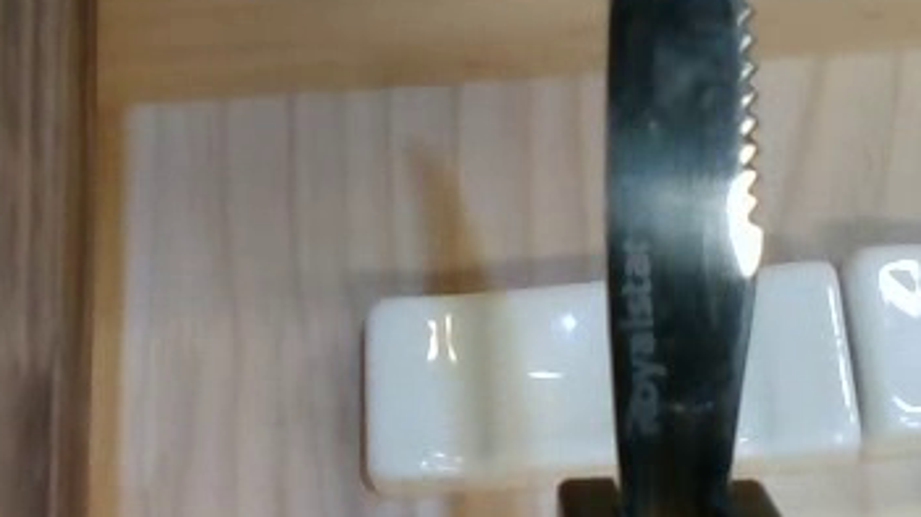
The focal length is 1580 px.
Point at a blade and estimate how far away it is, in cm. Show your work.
Position in the image: (680, 72)
Opposite edges: (608, 136), (752, 132)
Size in pixels = sqrt((752 - 608)^2 + (136 - 132)^2) = 144 px
True size ≈ 1.4 cm
Depth = focal length * true size / size in pixels = 1580 * 1.4 / 144 = 15.4 cm
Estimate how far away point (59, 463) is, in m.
0.27
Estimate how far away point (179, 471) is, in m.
0.39
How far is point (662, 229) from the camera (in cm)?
16.4
